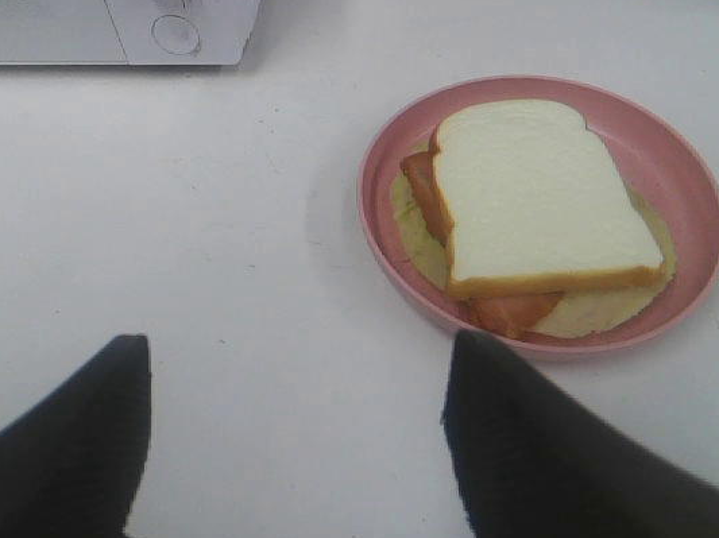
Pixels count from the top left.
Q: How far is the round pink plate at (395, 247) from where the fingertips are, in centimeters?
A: 29.3 cm
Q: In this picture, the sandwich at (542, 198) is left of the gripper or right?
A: right
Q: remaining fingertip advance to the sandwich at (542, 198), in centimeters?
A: 24.9 cm
